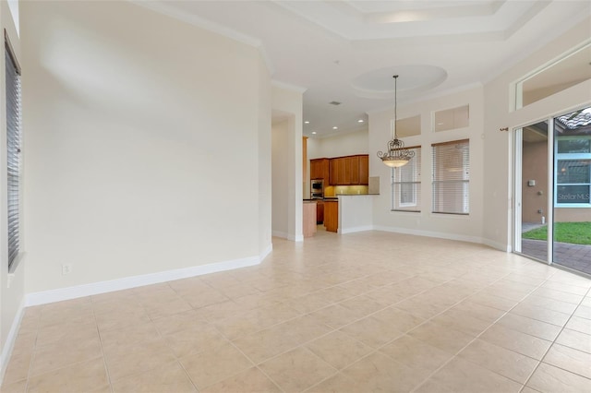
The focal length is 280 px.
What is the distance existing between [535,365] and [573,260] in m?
3.82

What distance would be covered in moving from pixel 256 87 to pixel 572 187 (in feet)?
16.6

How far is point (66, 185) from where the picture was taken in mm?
3010

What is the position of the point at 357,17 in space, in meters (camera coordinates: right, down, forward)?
(0.94, -2.71, 4.17)

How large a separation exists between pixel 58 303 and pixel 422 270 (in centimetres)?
459

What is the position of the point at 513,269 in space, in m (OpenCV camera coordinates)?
(3.32, 1.11, 4.20)

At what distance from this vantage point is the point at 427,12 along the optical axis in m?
4.12

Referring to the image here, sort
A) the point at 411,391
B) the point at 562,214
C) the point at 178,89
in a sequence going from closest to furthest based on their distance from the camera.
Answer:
the point at 411,391 < the point at 178,89 < the point at 562,214

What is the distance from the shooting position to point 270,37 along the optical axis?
4.22 meters

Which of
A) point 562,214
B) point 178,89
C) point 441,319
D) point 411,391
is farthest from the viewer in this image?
point 562,214

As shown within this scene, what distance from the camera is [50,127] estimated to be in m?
2.93

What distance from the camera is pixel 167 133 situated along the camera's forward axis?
3621 millimetres

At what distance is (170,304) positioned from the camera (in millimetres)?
2904

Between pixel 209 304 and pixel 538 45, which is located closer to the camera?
pixel 209 304

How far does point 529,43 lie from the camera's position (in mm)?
4484

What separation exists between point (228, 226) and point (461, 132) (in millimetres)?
5794

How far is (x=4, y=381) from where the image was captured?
173cm

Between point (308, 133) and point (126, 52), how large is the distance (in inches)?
328

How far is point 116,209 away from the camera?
3.29 metres

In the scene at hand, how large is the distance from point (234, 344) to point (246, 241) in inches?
90.5

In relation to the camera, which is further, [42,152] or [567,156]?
[567,156]

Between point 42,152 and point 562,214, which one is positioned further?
point 562,214

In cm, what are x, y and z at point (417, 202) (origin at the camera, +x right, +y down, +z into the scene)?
(336, 16, 759)
